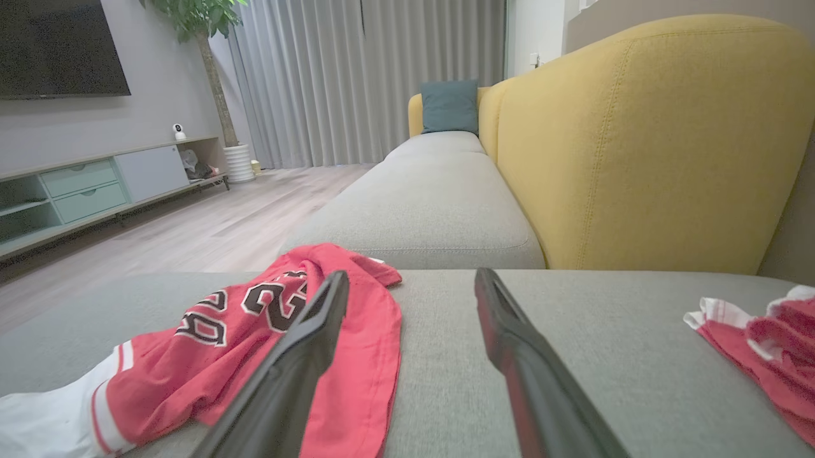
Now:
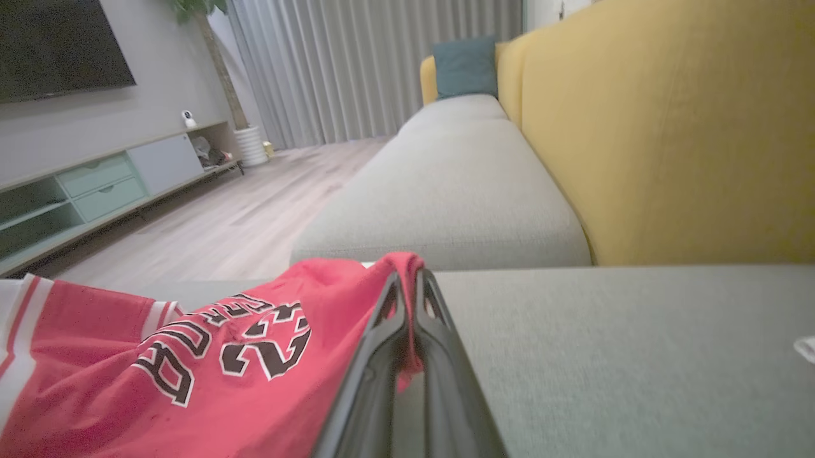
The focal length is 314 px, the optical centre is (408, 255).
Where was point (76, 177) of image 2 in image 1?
[59, 178]
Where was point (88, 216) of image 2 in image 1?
[66, 218]
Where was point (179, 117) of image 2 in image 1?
[169, 130]
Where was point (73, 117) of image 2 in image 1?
[63, 120]
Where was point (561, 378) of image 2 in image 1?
hidden
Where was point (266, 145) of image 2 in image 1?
[253, 163]
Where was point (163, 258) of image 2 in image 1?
[141, 264]
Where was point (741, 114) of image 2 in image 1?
[656, 149]
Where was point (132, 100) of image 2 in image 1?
[125, 109]
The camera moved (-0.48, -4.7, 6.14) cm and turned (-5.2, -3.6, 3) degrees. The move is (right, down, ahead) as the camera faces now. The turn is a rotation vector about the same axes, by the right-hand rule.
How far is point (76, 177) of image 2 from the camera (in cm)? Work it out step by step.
In image 1: (59, 178)
Lens distortion: too large to triangulate
Estimated depth ≈ 168.5 cm
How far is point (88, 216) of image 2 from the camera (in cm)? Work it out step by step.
In image 1: (66, 218)
Lens distortion: too large to triangulate
Estimated depth ≈ 175.4 cm
